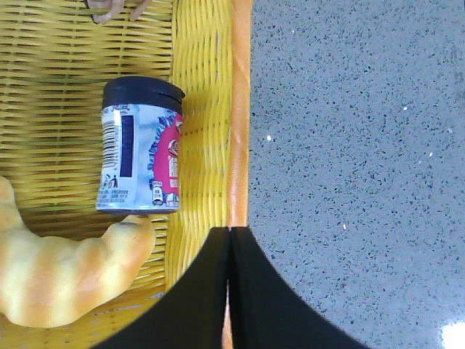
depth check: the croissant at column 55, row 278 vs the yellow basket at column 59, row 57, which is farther the yellow basket
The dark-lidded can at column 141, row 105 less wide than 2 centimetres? no
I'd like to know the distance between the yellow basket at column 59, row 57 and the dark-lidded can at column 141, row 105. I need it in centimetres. approx. 8.2 centimetres
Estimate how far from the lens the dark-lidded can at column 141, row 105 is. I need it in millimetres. approx. 206 millimetres
